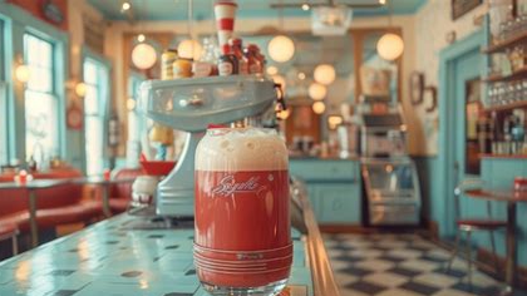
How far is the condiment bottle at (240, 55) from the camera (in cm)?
147.8
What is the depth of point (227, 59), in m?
1.376
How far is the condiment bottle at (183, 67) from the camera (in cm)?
147.8
